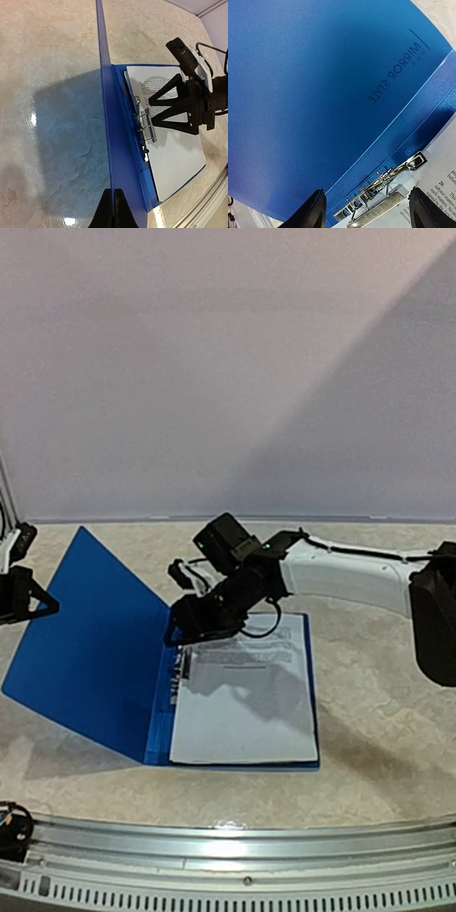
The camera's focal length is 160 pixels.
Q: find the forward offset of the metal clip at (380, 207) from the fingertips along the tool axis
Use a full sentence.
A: The fingertips would draw level with the metal clip at (380, 207) after a forward move of 2.0 centimeters.
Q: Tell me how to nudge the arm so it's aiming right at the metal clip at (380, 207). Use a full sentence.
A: The alignment correction needed for the metal clip at (380, 207) in the gripper frame is 1.2 centimeters right and 4.5 centimeters down.
